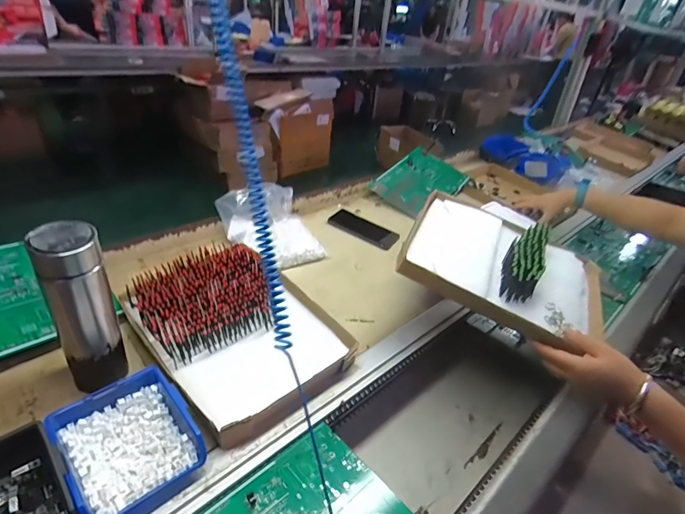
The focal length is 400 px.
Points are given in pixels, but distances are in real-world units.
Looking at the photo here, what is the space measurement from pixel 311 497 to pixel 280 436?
0.263 feet

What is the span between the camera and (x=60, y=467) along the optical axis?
0.386 meters

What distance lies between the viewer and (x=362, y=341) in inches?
26.53

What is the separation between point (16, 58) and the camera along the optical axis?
81.78 inches

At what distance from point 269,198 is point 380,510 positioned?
55.4 centimetres

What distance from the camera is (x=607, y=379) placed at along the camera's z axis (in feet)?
1.738

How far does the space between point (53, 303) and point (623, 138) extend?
7.581ft

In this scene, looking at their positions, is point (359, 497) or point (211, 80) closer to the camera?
point (359, 497)

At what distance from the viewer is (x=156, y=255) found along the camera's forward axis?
743 millimetres

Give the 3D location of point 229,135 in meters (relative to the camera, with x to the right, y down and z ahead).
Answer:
(-0.661, -0.714, 2.376)

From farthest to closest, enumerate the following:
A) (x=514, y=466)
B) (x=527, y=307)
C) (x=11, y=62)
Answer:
(x=11, y=62)
(x=527, y=307)
(x=514, y=466)

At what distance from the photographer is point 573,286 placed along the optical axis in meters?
0.664

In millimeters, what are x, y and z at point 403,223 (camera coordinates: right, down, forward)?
(143, -79, 951)

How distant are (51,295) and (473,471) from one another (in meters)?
0.584

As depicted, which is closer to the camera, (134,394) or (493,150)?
(134,394)

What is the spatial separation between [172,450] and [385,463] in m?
0.301

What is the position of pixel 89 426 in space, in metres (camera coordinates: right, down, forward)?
(-0.278, 0.186, 0.445)

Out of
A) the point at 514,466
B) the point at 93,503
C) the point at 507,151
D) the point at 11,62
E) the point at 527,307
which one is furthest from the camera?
the point at 11,62

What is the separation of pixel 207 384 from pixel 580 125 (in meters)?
2.161

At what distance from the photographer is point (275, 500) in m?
0.439

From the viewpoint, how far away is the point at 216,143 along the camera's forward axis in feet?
8.045

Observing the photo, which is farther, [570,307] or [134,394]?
[570,307]

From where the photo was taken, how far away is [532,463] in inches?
19.48
